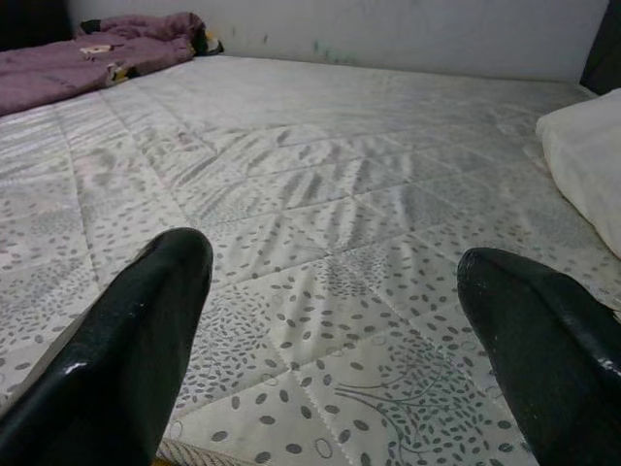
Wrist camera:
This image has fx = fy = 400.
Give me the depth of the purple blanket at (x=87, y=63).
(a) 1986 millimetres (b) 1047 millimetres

(b) 1047 millimetres

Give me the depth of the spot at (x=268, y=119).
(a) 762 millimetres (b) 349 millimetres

(a) 762 millimetres

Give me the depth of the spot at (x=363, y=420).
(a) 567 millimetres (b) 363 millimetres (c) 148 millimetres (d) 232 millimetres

(d) 232 millimetres

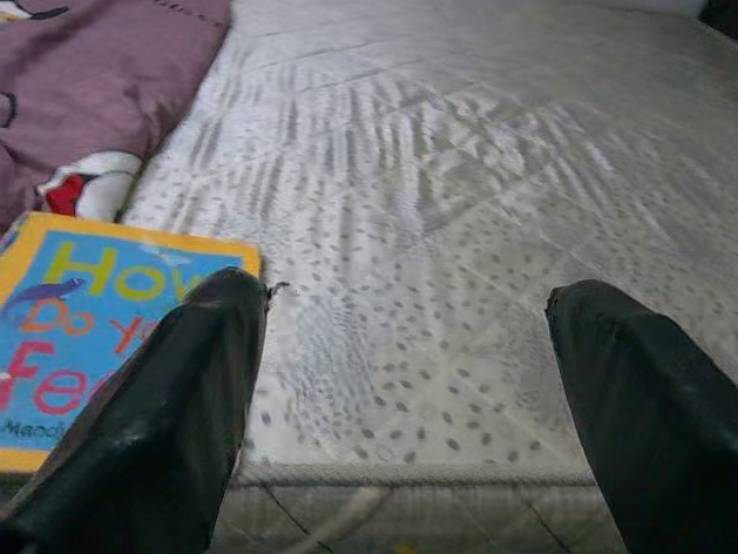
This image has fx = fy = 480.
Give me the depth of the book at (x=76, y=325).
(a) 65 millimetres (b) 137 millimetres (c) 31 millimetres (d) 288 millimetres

(d) 288 millimetres

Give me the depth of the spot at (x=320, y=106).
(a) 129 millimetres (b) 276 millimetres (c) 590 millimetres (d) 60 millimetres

(c) 590 millimetres

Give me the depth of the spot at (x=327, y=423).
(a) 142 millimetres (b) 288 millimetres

(b) 288 millimetres

